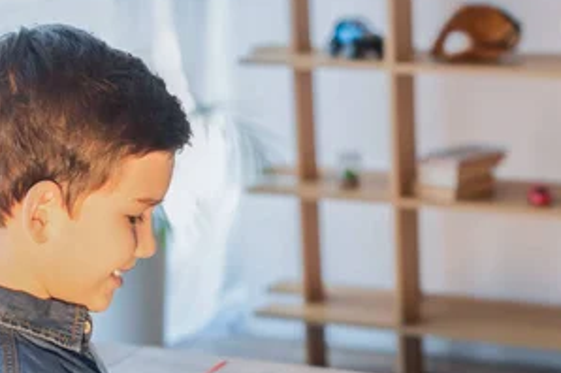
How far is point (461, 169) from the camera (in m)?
3.908
